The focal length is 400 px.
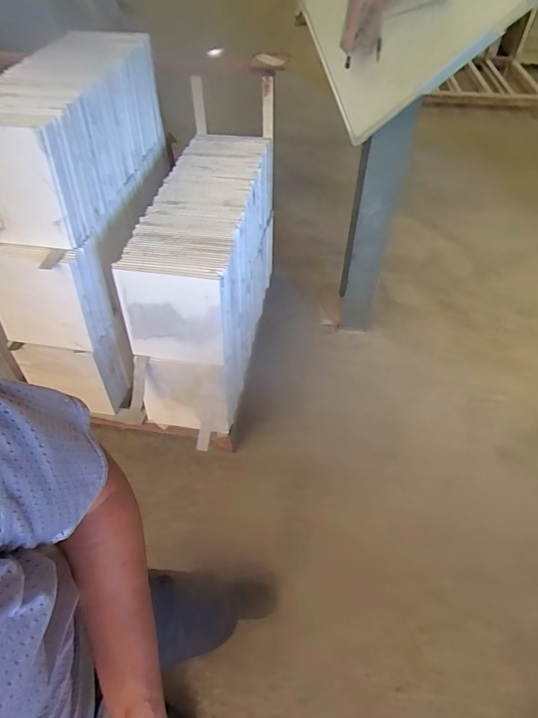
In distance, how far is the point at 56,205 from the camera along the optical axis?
3.709 ft

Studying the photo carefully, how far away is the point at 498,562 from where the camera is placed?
1.382 meters

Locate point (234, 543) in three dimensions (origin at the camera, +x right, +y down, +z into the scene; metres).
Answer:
(-0.122, 0.650, 1.404)

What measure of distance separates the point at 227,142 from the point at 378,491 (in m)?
1.440

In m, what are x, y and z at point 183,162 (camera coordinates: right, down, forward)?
(-0.327, -0.749, 1.515)

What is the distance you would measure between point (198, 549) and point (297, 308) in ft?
3.927

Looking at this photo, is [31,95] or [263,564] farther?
[263,564]

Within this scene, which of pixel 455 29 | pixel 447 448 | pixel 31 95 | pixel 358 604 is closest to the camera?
pixel 455 29

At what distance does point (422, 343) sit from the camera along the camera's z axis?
196.4 cm

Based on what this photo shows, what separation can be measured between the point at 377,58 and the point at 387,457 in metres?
1.281

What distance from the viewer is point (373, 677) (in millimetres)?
1181

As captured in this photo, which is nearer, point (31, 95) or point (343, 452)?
point (31, 95)

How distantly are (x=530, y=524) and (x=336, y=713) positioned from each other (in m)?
0.927

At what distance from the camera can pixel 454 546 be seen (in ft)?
4.514

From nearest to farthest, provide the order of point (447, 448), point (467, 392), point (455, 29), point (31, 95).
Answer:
point (455, 29)
point (31, 95)
point (447, 448)
point (467, 392)

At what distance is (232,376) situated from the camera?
141.5cm

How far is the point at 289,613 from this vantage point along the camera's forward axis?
1.276 metres

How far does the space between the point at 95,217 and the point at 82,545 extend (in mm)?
1141

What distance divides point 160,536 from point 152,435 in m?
0.434

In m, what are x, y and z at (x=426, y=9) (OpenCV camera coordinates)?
(0.352, -0.781, 0.888)

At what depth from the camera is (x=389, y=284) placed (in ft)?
7.066

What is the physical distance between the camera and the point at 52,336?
136.6cm

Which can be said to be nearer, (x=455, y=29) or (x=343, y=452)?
(x=455, y=29)
